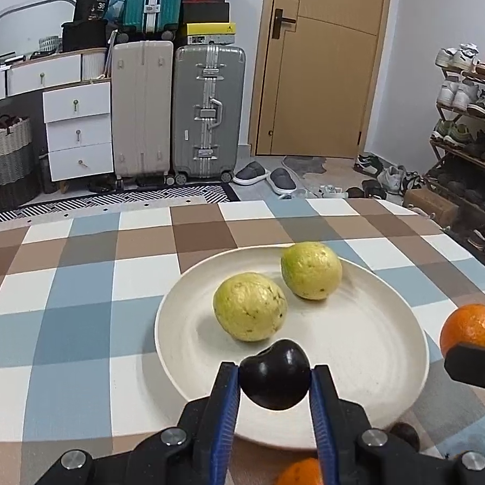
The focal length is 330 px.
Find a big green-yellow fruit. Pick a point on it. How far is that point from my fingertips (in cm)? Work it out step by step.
Where the fingertips would meet: at (273, 374), depth ≈ 13.1 cm
Big green-yellow fruit: at (249, 303), depth ≈ 24.6 cm
Forward = object depth − fingertip depth = 24.6 − 13.1 = 11.5 cm
Right of the fingertips ≈ -1.8 cm
Down from the fingertips ≈ -2.3 cm
Straight-line distance = √(forward² + right² + down²) = √(11.5² + (-1.8)² + (-2.3)²) = 11.9 cm
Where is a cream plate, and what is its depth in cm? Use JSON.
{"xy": [372, 342], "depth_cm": 28.8}
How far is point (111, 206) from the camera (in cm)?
148.3
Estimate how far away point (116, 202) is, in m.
1.523
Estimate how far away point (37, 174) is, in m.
1.516
